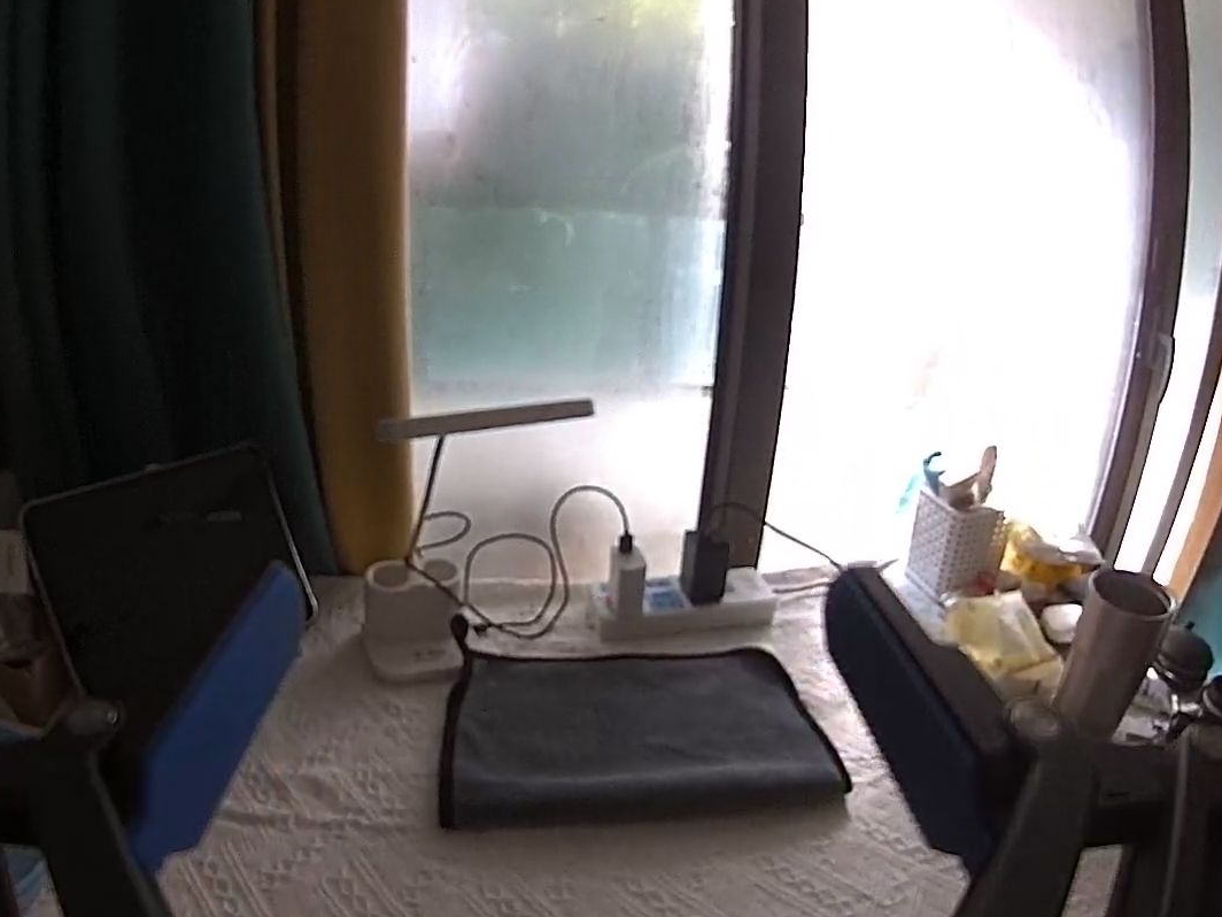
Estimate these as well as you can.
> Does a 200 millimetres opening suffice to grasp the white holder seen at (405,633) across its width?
Yes.
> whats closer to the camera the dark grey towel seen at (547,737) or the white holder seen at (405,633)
The nearer one is the dark grey towel.
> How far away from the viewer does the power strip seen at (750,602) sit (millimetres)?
Looks like 679 millimetres.
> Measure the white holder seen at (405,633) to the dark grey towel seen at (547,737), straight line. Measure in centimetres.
Straight line: 17.3 centimetres.
